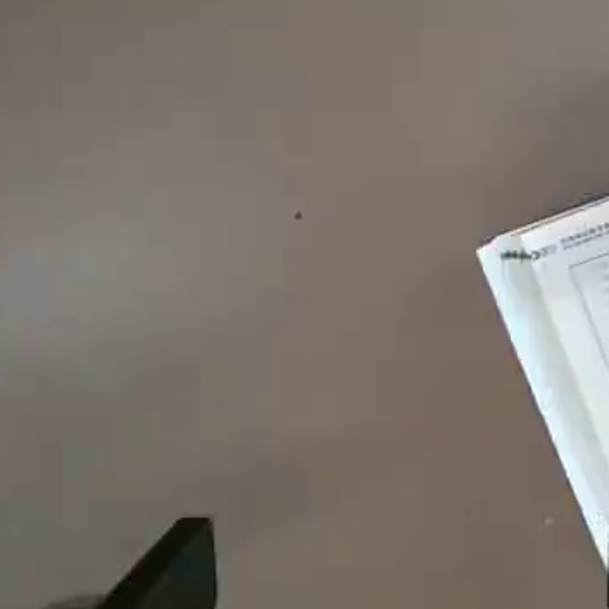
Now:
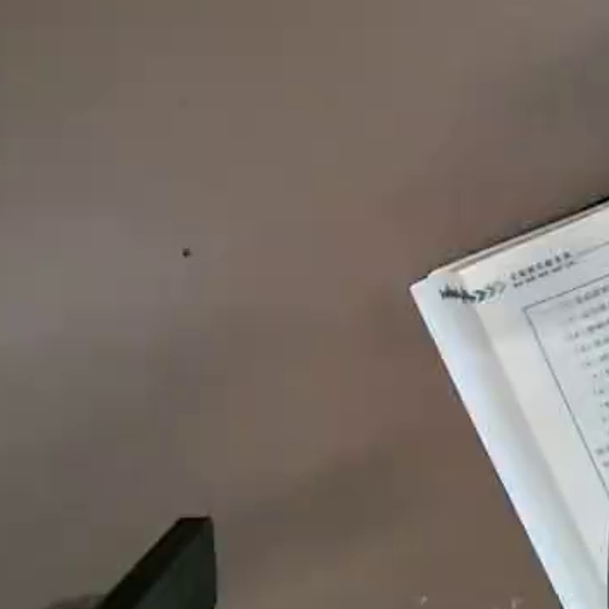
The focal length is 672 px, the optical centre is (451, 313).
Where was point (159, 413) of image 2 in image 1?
[268, 342]
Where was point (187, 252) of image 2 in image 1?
[298, 215]
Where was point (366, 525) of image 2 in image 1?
[429, 444]
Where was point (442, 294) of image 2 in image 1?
[503, 255]
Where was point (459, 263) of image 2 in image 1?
[520, 229]
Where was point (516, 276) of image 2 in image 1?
[566, 241]
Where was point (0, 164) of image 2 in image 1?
[160, 135]
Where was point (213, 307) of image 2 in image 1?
[318, 257]
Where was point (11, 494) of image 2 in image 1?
[144, 403]
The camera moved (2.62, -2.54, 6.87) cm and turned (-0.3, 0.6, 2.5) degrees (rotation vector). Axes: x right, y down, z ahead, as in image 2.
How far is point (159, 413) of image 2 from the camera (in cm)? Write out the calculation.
Same point in image 1: (268, 342)
Lens distortion: small
With the camera's turn undone = (268, 342) rotated by (0.3, -0.6, -2.5) degrees = (262, 347)
Disparity in x = 262 - 159 = 103 px
Pixels from centre = 262 - 451 = -189 px
Depth = (focal length × move right - pixels from centre × move ahead) / disparity = (672 × 2.62 - (-189) × 6.87) / 103 = (1760.64 - (-1298.43)) / 103 = 3059.07 / 103 = 29.7 cm
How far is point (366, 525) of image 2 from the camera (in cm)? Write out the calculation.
Same point in image 1: (429, 444)
Lens distortion: small
With the camera's turn undone = (429, 444) rotated by (0.3, -0.6, -2.5) degrees = (428, 441)
Disparity in y = 441 - 525 = -84 px
Pixels from centre = 441 - 313 = 128 px
Depth = (focal length × move down - pixels from centre × move ahead) / disparity = (672 × (-2.54) - 128 × 6.87) / (-84) = (-1706.88 - 879.36) / (-84) = -2586.24 / (-84) = 30.8 cm
